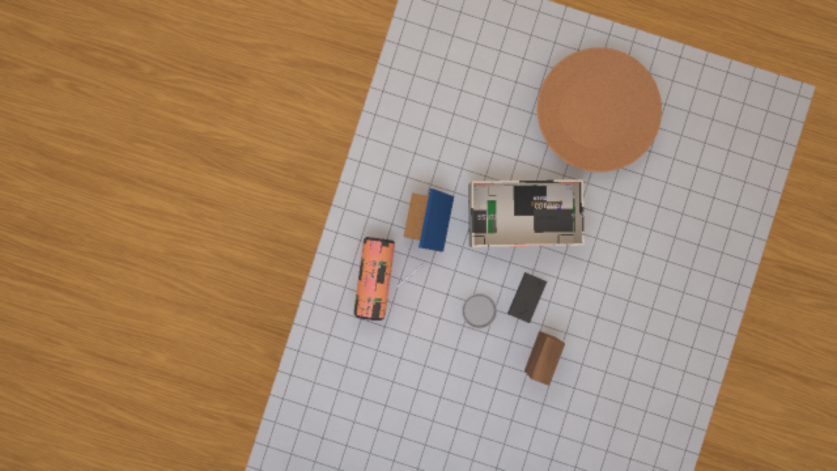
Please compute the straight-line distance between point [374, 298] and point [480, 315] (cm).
19 centimeters
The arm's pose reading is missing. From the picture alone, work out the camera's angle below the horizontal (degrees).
89 deg
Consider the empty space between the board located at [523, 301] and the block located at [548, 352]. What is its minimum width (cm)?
2 centimeters
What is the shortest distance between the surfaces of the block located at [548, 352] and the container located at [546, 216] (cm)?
14 centimeters
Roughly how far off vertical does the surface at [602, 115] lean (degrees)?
90 deg
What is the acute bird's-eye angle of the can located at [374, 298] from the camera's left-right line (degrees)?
82 deg
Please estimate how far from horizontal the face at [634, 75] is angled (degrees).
29 deg
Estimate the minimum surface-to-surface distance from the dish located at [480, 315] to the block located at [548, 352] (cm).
8 centimeters
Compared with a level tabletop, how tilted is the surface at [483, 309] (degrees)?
0 deg
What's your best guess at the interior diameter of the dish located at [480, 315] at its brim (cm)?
6 centimeters
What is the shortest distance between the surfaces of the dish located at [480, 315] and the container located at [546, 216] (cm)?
8 centimeters
